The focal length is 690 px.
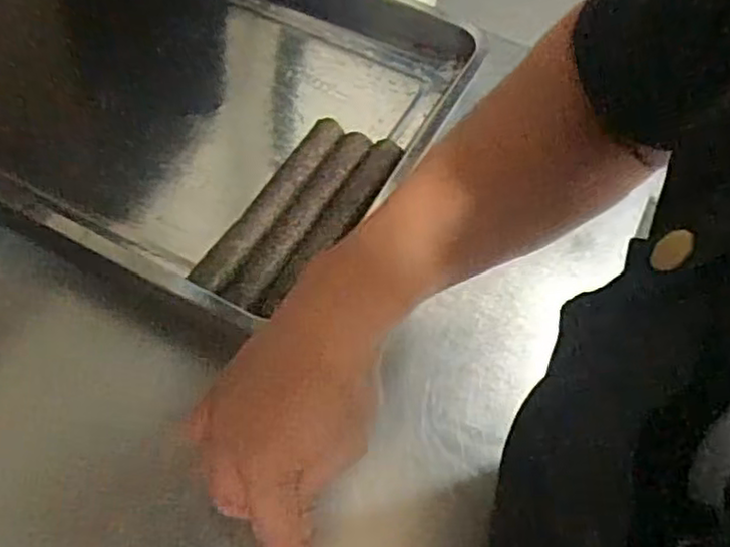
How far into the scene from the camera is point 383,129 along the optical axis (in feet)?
2.091

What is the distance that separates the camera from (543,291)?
1.779ft

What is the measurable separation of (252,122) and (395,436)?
0.317m

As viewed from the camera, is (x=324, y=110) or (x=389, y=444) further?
(x=324, y=110)

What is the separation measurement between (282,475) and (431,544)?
166 millimetres

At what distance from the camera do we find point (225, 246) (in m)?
0.514

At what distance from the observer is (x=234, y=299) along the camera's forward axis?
492mm

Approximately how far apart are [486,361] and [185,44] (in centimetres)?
44.2

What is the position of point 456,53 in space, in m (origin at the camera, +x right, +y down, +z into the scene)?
(0.088, -0.211, 0.661)

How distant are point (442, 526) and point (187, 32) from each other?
52.9 centimetres

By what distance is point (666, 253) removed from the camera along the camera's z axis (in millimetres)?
233

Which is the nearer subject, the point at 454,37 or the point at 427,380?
the point at 427,380

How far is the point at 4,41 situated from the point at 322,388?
0.562 metres

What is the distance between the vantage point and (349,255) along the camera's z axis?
368 millimetres

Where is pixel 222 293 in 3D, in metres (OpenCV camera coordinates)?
(-0.104, 0.014, 0.495)

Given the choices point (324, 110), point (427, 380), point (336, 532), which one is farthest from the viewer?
point (324, 110)

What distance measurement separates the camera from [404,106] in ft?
2.140

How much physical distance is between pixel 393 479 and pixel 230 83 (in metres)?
0.397

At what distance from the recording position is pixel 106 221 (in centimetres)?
54.9

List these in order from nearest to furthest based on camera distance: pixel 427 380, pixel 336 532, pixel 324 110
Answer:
pixel 336 532
pixel 427 380
pixel 324 110

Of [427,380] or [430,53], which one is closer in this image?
[427,380]

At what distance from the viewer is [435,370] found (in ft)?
1.670

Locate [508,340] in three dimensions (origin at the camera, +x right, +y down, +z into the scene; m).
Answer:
(0.108, 0.050, 0.523)
